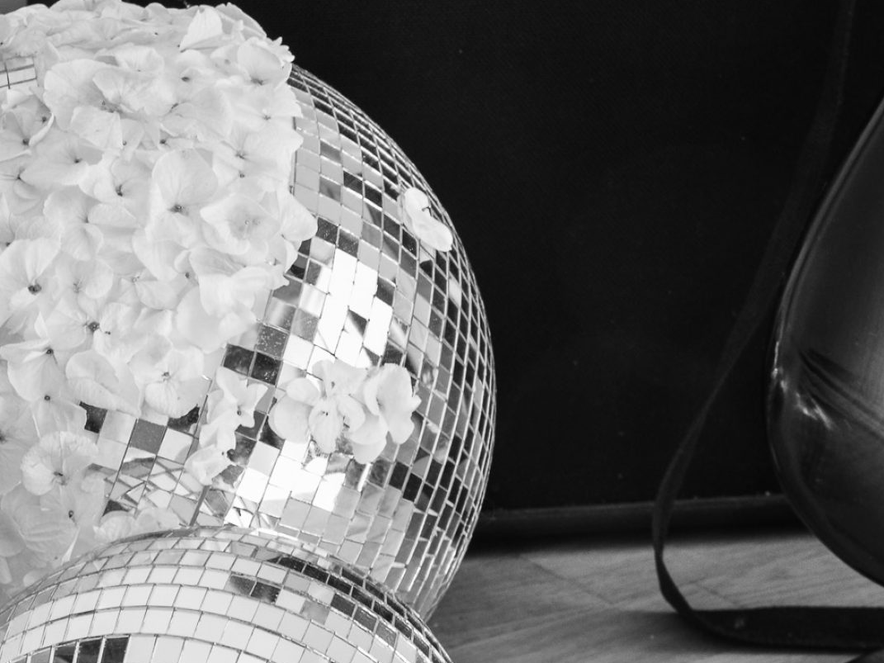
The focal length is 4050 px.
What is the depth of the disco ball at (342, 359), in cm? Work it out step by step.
Edges: (354, 104), (105, 515)
Physical size: about 18.5 cm
Apparent size = sqrt((354 - 105)^2 + (515 - 104)^2) = 481 px
Distance = focal length * physical size / apparent size = 4050 * 18.5 / 481 = 155.8 cm
